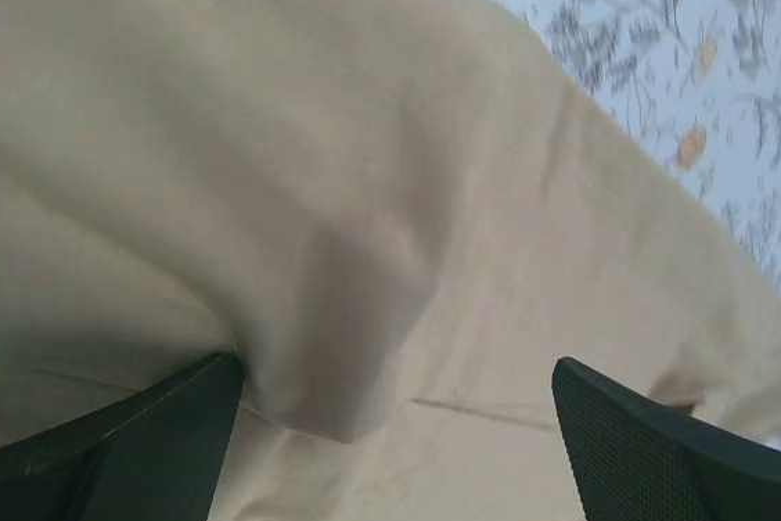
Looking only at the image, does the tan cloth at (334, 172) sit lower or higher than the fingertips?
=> Higher.
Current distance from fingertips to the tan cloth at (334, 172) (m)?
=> About 0.055 m.
